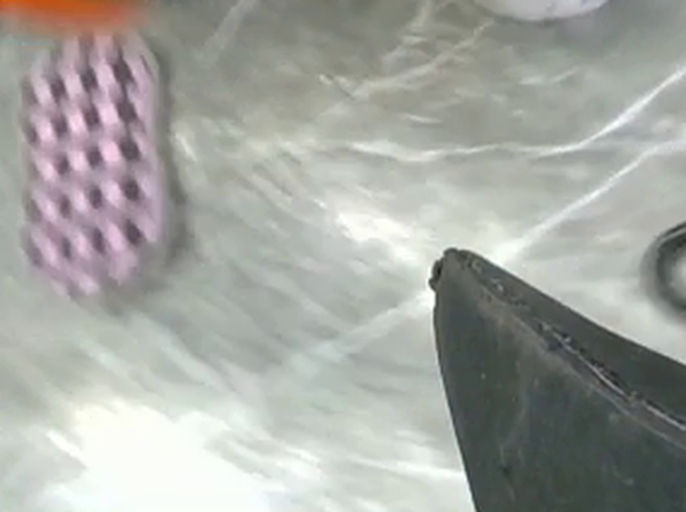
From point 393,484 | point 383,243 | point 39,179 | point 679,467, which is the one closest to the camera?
point 679,467

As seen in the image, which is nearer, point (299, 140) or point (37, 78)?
point (299, 140)

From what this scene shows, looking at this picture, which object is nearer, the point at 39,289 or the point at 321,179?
the point at 321,179

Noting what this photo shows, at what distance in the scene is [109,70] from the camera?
50.4 cm

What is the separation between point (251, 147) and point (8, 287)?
157mm

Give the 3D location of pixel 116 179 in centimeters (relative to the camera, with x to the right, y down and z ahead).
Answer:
(-11.7, -4.0, 48.0)

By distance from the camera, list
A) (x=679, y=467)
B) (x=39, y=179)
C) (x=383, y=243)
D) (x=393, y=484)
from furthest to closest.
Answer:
(x=39, y=179), (x=383, y=243), (x=393, y=484), (x=679, y=467)

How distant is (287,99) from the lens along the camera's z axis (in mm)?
488

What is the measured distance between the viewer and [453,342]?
5.74 inches

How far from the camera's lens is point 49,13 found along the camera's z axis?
217 millimetres

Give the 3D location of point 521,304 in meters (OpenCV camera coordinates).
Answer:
(0.021, 0.006, 0.122)

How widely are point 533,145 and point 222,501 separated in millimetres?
215

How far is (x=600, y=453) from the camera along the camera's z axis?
0.315 feet

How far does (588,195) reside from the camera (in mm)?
432

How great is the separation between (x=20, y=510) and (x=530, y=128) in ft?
1.018

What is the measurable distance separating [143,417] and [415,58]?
0.222 m

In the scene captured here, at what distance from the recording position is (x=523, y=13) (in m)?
0.450

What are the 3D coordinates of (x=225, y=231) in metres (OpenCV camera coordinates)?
(-0.060, -0.012, 0.478)

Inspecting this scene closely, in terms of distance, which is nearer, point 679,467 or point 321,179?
point 679,467

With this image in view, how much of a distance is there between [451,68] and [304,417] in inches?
7.09

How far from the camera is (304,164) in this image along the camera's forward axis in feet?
1.560

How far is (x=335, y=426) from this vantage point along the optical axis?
17.23 inches

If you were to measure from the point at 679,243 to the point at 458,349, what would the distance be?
0.967 feet
